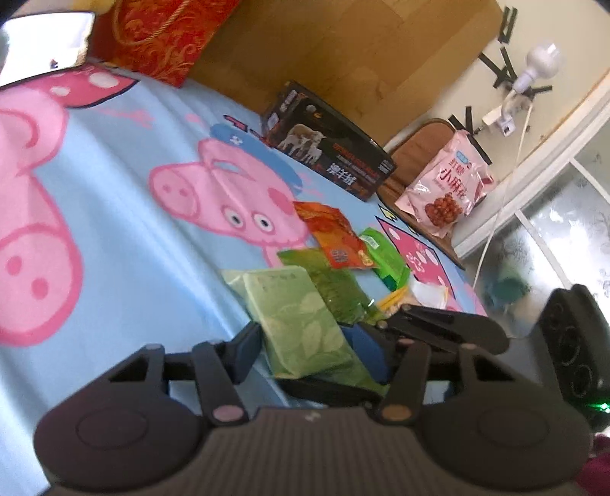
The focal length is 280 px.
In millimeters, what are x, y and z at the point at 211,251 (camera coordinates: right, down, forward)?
(-63, -6, 169)

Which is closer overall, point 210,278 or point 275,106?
point 210,278

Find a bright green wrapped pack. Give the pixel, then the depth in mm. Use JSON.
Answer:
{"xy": [384, 259], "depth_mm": 302}

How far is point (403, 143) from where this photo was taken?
21.63 inches

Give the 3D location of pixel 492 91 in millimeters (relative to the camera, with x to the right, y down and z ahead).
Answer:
(414, -391, 465)

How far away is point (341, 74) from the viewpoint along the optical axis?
16.48 inches

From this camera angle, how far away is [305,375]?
0.14 metres

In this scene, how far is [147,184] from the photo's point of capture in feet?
0.53

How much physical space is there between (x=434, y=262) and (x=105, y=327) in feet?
1.68

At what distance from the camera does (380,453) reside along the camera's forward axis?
4.6 cm

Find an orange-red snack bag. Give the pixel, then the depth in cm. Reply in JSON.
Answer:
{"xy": [331, 237], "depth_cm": 26.4}

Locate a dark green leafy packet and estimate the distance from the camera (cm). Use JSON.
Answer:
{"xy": [335, 285], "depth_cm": 22.1}

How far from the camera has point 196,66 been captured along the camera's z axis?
34.7 cm

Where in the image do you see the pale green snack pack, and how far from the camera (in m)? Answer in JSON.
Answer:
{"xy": [300, 324], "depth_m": 0.148}

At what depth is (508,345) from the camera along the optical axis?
14.6cm

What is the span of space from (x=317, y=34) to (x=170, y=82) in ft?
0.81

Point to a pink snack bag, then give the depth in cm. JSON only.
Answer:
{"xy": [445, 186], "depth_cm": 53.7}

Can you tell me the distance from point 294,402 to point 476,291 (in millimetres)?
794

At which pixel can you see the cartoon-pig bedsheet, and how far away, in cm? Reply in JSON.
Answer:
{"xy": [126, 243], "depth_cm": 12.9}

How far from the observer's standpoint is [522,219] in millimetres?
662

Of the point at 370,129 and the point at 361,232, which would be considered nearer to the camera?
the point at 361,232

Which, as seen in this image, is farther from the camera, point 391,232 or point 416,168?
point 416,168

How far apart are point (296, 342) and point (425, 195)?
52.1 centimetres
